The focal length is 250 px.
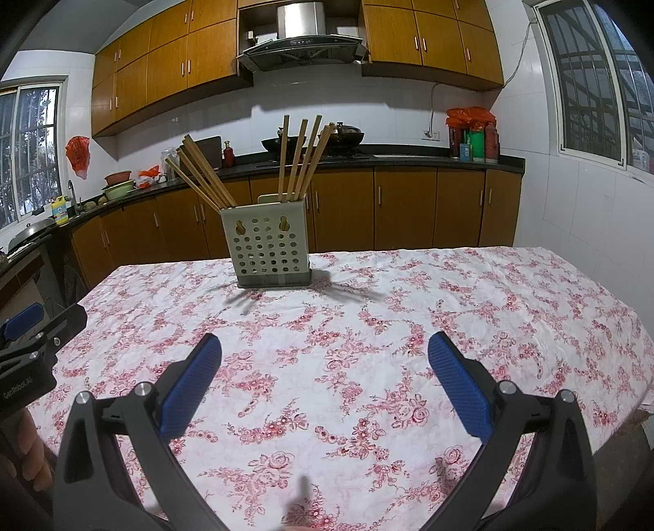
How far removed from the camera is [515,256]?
18.91 inches

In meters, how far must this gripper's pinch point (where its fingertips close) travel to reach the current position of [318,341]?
0.179

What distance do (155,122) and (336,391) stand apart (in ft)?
8.756

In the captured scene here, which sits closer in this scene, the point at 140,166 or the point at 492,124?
the point at 492,124

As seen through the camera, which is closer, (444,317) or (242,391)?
(242,391)

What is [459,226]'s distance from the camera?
1559 millimetres

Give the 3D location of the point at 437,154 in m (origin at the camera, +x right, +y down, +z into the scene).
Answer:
(0.962, -0.959, 1.847)

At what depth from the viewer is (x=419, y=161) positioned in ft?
4.539

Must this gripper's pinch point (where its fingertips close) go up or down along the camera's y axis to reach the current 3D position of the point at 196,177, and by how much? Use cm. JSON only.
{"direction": "up", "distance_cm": 16.7}

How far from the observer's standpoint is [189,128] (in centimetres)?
175.9

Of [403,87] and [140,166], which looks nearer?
[403,87]

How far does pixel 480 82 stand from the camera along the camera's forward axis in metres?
1.312

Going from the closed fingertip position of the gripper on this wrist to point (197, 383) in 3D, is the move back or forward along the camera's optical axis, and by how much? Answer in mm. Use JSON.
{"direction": "back", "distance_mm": 47}

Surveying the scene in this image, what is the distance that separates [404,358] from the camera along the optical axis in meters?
0.262

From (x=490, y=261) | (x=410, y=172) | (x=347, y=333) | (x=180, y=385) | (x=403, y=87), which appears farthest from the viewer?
(x=403, y=87)

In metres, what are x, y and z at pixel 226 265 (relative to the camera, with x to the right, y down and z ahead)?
(-0.210, -0.002, 0.508)

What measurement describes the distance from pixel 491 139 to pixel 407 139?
0.731m

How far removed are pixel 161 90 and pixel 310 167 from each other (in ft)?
6.588

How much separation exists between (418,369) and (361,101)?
205.7 cm

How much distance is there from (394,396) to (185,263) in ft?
1.747

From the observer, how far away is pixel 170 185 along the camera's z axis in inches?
58.56

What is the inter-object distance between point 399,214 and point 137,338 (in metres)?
1.523

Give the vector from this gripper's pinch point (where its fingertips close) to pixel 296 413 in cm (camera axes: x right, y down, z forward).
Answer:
(-2.8, 10.2, 7.9)

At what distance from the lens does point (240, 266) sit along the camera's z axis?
1.342 feet

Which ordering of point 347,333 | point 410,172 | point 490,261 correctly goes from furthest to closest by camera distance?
1. point 410,172
2. point 490,261
3. point 347,333

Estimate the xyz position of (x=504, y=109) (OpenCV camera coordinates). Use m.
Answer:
(1.460, -1.283, 1.347)

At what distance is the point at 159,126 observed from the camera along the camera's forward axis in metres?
1.720
